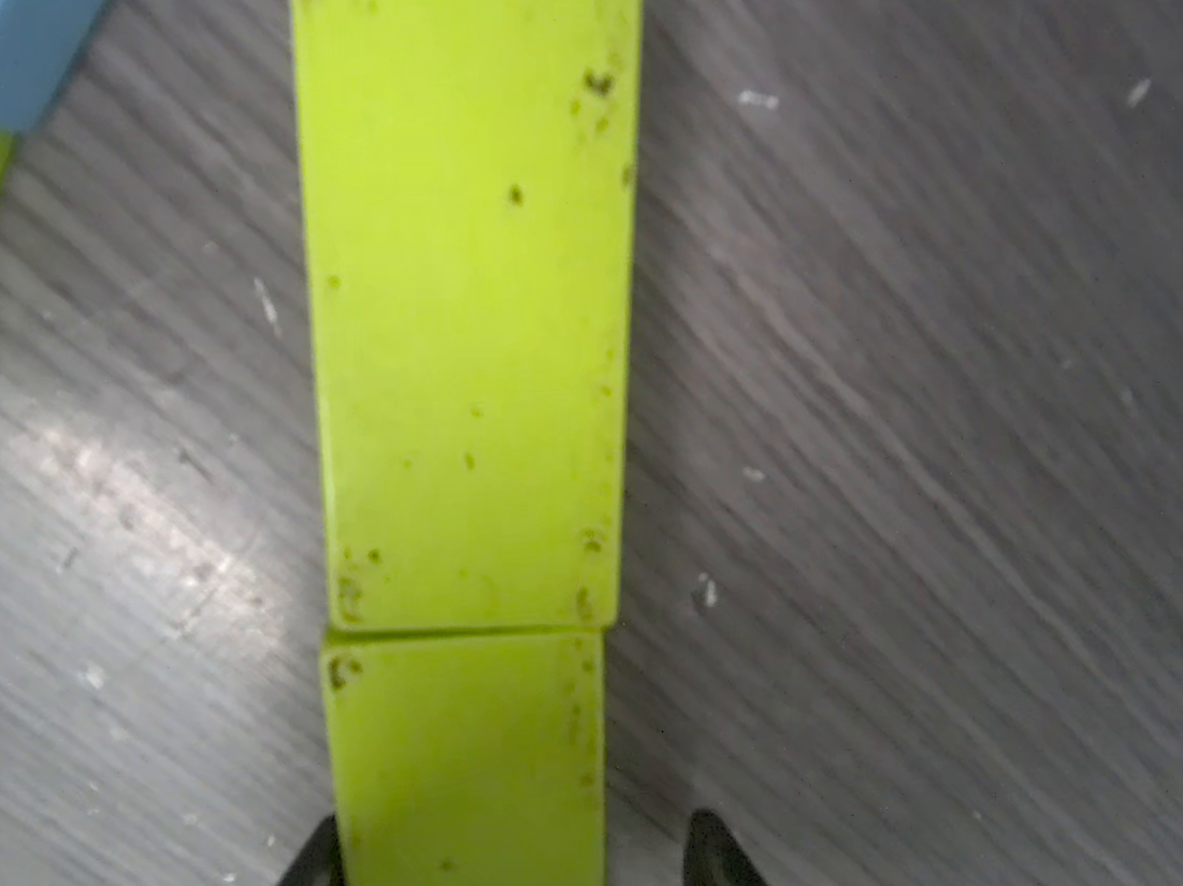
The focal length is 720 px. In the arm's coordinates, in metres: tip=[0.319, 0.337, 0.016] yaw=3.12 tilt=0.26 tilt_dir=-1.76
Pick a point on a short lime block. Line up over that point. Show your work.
Short lime block: pixel (472, 765)
Where the gripper would land: (544, 843)
Gap right in the image ≈ -0.008 m
Gap up in the image ≈ 0.022 m
Image right, in the arm's axes = (cos(yaw), sin(yaw)) = (cos(3.12), sin(3.12)) = (-1.000, 0.022)
Image up, in the arm's axes = (-sin(yaw), cos(yaw)) = (-0.022, -1.000)
Move = gap right × image right + gap up × image up = -0.008 × (-1.000, 0.022) + 0.022 × (-0.022, -1.000) = (0.008, -0.022) m
New position = tip + move = (0.319, 0.337) + (0.008, -0.022) = (0.327, 0.315) m
Distance to move = √(0.008² + (-0.022)²) = 0.023 m
Lined up already (within 0.02 m)? 0.023 ≥ 0.02, so no
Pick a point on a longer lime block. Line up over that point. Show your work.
Longer lime block: pixel (465, 262)
Where the gripper would land: (544, 843)
Gap right in the image ≈ -0.008 m
Gap up in the image ≈ 0.070 m
Image right, in the arm's axes = (cos(yaw), sin(yaw)) = (cos(3.12), sin(3.12)) = (-1.000, 0.022)
Image up, in the arm's axes = (-sin(yaw), cos(yaw)) = (-0.022, -1.000)
Move = gap right × image right + gap up × image up = -0.008 × (-1.000, 0.022) + 0.070 × (-0.022, -1.000) = (0.006, -0.070) m
New position = tip + move = (0.319, 0.337) + (0.006, -0.070) = (0.325, 0.267) m
Distance to move = √(0.006² + (-0.070)²) = 0.070 m
Lined up already (within 0.02 m)? 0.070 ≥ 0.02, so no
